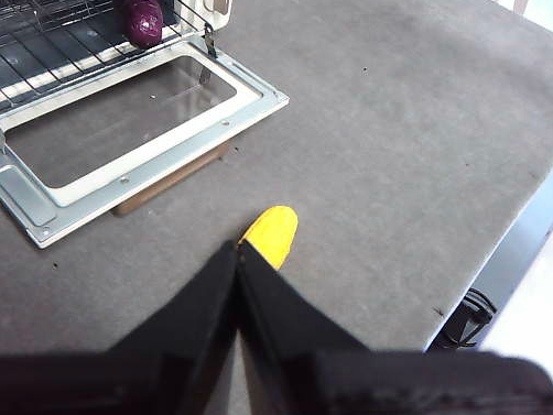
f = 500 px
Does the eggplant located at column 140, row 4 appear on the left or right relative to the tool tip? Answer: Left.
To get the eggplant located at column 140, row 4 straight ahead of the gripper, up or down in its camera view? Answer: Up.
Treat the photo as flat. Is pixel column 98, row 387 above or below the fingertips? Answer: Below.
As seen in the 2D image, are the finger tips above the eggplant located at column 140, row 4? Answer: No.
